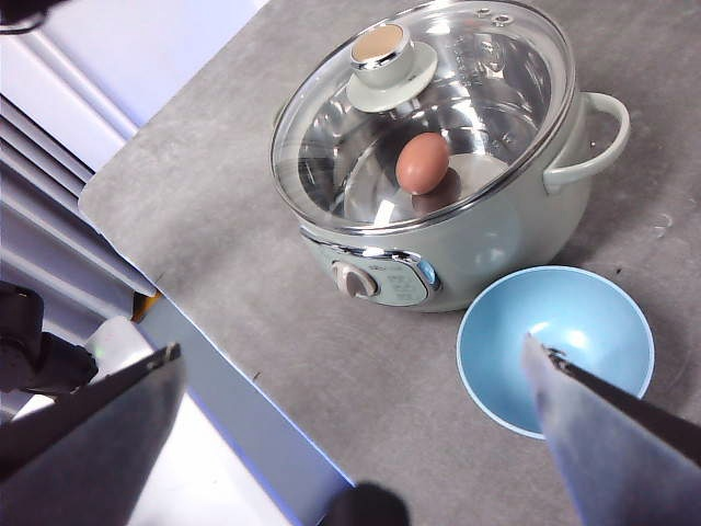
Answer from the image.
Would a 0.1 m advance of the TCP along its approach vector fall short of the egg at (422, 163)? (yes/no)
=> Yes
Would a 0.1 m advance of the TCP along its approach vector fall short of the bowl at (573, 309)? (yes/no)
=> Yes
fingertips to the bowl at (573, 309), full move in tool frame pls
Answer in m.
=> 0.156 m right, 0.090 m down, 0.207 m forward
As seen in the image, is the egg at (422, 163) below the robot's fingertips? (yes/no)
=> No
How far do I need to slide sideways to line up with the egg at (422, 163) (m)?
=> 0.053 m right
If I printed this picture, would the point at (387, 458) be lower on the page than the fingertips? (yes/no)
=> Yes
